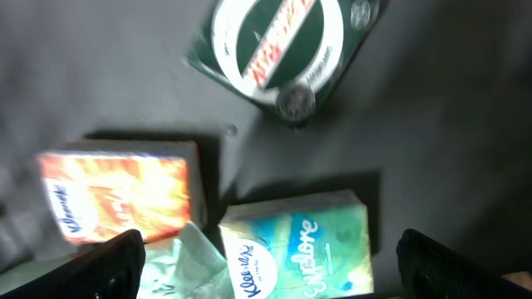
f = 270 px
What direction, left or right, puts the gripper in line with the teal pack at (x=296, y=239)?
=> right
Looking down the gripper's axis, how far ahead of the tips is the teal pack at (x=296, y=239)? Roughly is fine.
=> 0.03 meters
